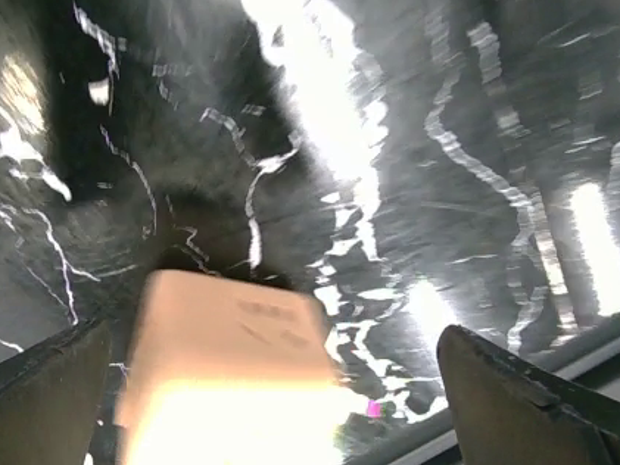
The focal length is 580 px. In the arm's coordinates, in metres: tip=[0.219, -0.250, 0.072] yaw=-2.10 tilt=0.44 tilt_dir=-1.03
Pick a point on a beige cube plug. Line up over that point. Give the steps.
Beige cube plug: pixel (229, 409)
Spot straight below the gripper: (237, 236)
Offset right in the image: about -0.013 m
Offset up in the image: about -0.026 m
Image right, in the arm's axes = (cos(yaw), sin(yaw)) = (cos(-2.10), sin(-2.10)) = (-0.505, -0.863)
Image up, in the arm's axes = (-sin(yaw), cos(yaw)) = (0.863, -0.505)
Move = offset right * image right + offset up * image up = -0.013 * (-0.505, -0.863) + (-0.026) * (0.863, -0.505) = (-0.016, 0.024) m
New position = tip + move = (0.219, -0.250) + (-0.016, 0.024) = (0.203, -0.226) m
Length of the move = sqrt((-0.016)^2 + 0.024^2) = 0.029 m
Already lined up (within 0.02 m)? 0.029 >= 0.02, so no
